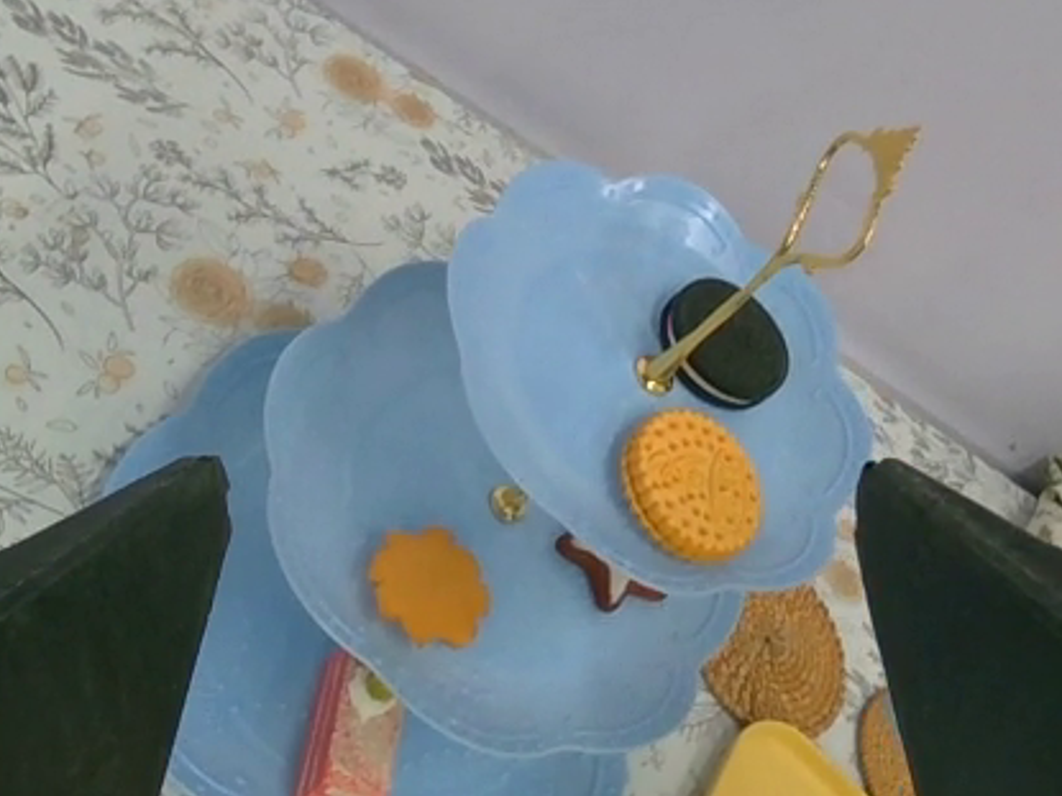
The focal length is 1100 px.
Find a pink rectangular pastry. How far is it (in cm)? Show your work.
Pixel: (354, 730)
Endpoints: (310, 734), (395, 752)
Size in pixels = √((395 - 310)² + (752 - 734)²) = 87 px
True size ≈ 3.3 cm
Distance = focal length · true size / size in pixels = 1100 · 3.3 / 87 = 41.7 cm
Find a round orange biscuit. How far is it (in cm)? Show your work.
Pixel: (687, 464)
Endpoints: (655, 413), (729, 560)
Size in pixels = √((729 - 655)² + (560 - 413)²) = 165 px
True size ≈ 4.8 cm
Distance = focal length · true size / size in pixels = 1100 · 4.8 / 165 = 32.0 cm
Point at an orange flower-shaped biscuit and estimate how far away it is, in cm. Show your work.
Pixel: (423, 572)
Endpoints: (374, 587), (484, 587)
Size in pixels = 484 - 374 = 110 px
True size ≈ 3.9 cm
Distance = focal length · true size / size in pixels = 1100 · 3.9 / 110 = 39.0 cm
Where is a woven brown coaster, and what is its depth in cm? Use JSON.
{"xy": [876, 769], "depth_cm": 58.7}
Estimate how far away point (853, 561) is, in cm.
67.9
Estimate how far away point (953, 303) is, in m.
0.762
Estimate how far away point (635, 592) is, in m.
0.429
